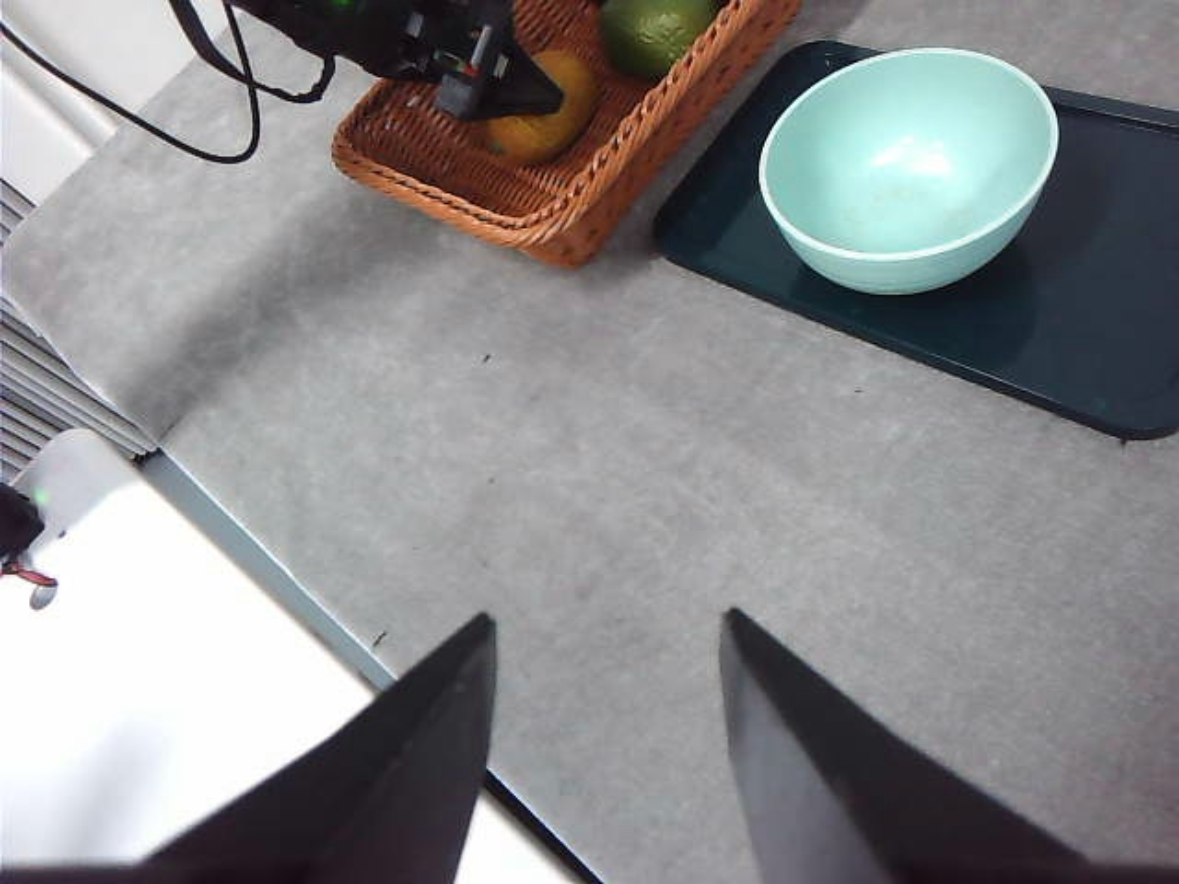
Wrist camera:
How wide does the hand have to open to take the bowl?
11.8 centimeters
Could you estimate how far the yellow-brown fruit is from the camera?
46.7 centimeters
